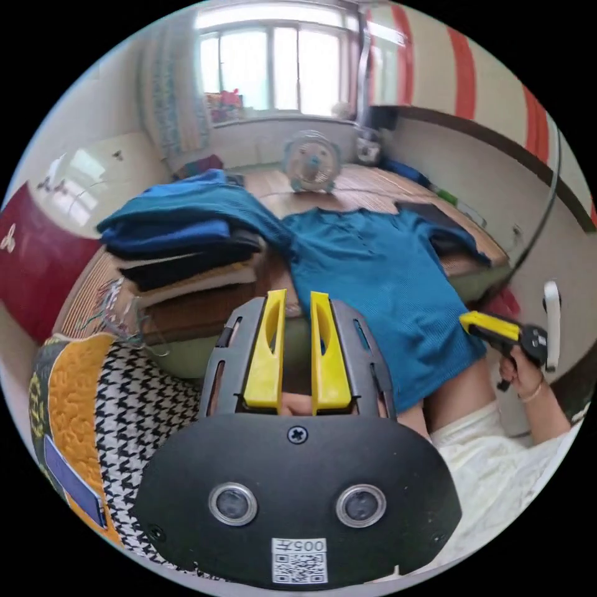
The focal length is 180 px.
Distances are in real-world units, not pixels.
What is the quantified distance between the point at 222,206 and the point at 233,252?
0.123 metres

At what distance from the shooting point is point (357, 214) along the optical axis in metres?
0.750

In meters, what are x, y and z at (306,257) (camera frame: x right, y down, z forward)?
(0.018, -0.139, 0.529)

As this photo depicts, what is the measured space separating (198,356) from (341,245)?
1.855ft

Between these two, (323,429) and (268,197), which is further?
(268,197)

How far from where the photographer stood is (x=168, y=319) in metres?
0.417

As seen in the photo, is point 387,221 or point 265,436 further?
point 387,221

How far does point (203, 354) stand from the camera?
39.8cm

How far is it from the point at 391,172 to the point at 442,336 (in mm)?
1955

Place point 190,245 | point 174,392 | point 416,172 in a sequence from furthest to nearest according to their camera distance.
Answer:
point 416,172 → point 174,392 → point 190,245

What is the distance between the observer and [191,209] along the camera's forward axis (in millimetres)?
287

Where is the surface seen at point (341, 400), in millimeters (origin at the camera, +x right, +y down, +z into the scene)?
(16, 39, 63)

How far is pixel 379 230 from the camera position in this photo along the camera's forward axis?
0.657 meters

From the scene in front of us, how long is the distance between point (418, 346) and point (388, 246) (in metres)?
0.421

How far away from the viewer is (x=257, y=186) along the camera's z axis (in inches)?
39.33

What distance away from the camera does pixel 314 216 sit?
0.693m

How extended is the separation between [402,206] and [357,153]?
4.847ft

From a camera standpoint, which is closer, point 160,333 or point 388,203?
point 160,333

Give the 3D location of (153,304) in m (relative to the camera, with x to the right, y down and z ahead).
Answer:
(-0.427, 0.006, 0.403)

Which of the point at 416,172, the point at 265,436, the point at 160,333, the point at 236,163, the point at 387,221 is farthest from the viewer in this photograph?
the point at 236,163

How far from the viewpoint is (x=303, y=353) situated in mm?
452

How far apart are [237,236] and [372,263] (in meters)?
0.431

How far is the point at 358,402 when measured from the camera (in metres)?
0.061
